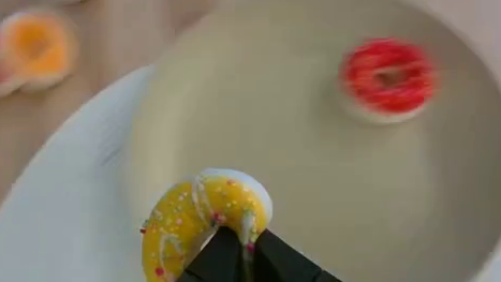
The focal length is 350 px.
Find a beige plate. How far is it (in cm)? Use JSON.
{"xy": [393, 194], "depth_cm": 18.4}
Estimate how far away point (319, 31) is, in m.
0.210
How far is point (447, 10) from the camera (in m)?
0.212
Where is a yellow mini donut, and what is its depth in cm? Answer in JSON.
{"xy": [211, 202], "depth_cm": 10.2}
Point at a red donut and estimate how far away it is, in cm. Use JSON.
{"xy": [387, 73], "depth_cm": 18.5}
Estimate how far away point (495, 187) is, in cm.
16.3
